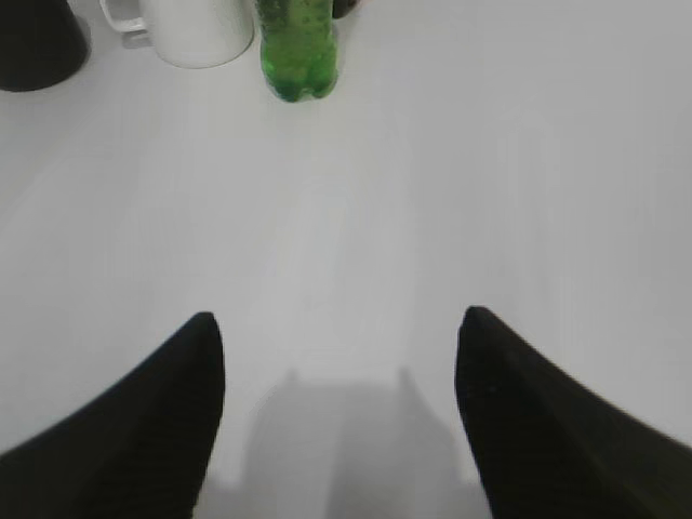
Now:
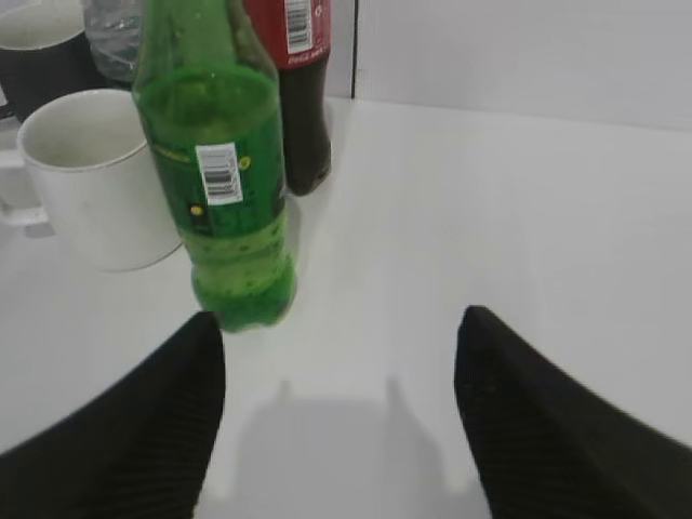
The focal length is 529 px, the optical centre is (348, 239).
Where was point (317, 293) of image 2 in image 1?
[354, 75]
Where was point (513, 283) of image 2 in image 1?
[504, 64]
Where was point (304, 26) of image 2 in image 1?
out of view
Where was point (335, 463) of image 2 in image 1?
[374, 163]
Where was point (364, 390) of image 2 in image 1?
[393, 127]
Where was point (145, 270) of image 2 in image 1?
[223, 64]
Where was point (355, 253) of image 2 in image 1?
[382, 50]
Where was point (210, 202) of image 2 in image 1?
out of view
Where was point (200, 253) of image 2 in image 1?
[270, 27]
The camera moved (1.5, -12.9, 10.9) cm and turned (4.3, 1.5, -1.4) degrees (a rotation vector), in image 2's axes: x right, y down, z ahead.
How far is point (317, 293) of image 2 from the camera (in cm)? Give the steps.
Match in image 1: (354, 75)
Lens distortion: small
Without the rotation = (354, 75) rotated by (-4.3, -1.5, 1.4) degrees = (344, 118)
Disparity in y = 118 - 293 = -175 px
Pixels from centre = 118 - 239 = -121 px
Depth = (focal length * move down - pixels from centre * move ahead) / disparity = (529 * (-12.9) - (-121) * 10.9) / (-175) = (-6824.1 - (-1318.9)) / (-175) = -5505.2 / (-175) = 31.5 cm
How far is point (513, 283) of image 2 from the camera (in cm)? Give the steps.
Match in image 1: (504, 64)
Lens distortion: small
Without the rotation = (504, 64) rotated by (-4.3, -1.5, 1.4) degrees = (490, 112)
Disparity in y = 112 - 283 = -171 px
Pixels from centre = 112 - 239 = -127 px
Depth = (focal length * move down - pixels from centre * move ahead) / disparity = (529 * (-12.9) - (-127) * 10.9) / (-171) = (-6824.1 - (-1384.3)) / (-171) = -5439.8 / (-171) = 31.8 cm
